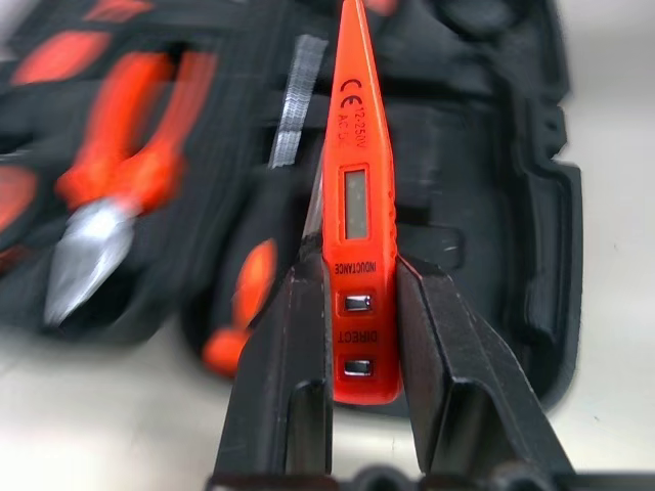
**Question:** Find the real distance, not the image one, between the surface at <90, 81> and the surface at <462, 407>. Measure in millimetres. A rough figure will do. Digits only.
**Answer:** 225

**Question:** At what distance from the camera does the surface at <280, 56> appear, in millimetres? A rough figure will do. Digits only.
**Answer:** 203

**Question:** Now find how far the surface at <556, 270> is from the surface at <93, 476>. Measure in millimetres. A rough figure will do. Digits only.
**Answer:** 171

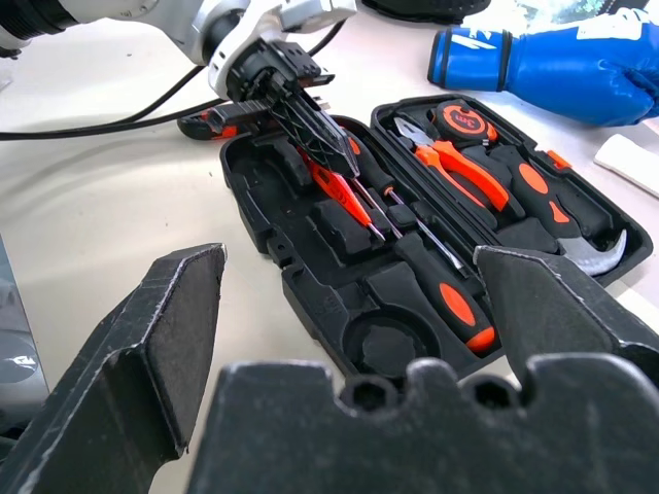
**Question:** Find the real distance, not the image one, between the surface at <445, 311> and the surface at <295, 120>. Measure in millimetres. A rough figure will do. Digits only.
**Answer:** 161

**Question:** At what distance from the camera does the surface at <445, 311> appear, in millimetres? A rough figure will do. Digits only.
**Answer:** 244

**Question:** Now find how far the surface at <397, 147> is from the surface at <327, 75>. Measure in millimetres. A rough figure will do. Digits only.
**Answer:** 87

